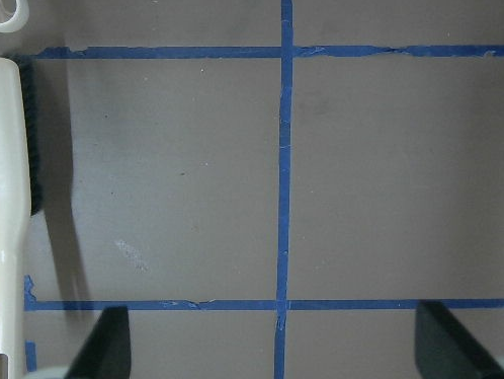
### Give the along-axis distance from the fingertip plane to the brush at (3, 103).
8.4 in

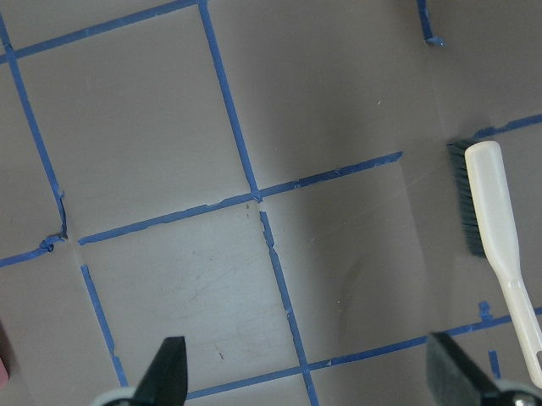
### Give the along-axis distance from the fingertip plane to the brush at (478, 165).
10.7 in

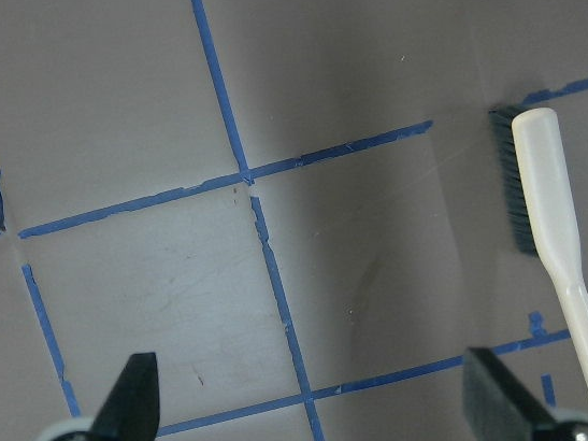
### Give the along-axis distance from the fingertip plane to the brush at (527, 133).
10.6 in

